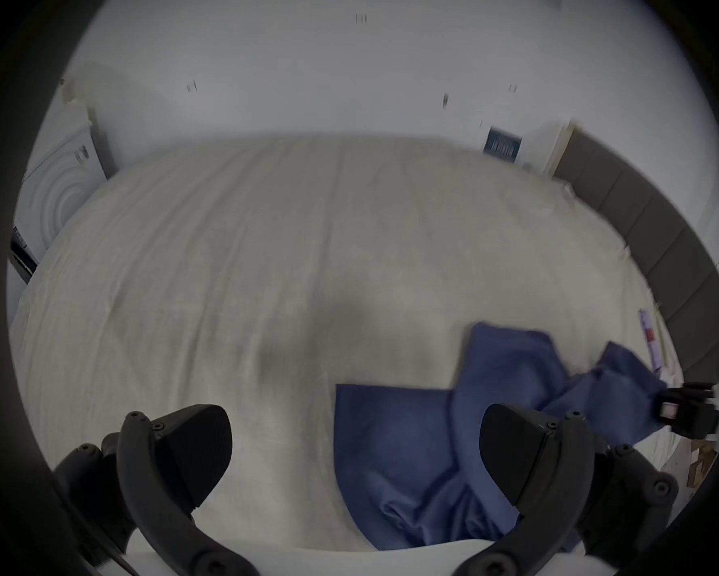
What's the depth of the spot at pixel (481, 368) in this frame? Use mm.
201
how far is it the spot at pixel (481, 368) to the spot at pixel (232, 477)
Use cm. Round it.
25
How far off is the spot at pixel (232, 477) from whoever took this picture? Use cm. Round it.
13
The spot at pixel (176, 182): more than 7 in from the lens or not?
yes
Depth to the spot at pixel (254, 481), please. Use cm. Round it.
13
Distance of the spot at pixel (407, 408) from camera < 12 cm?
no
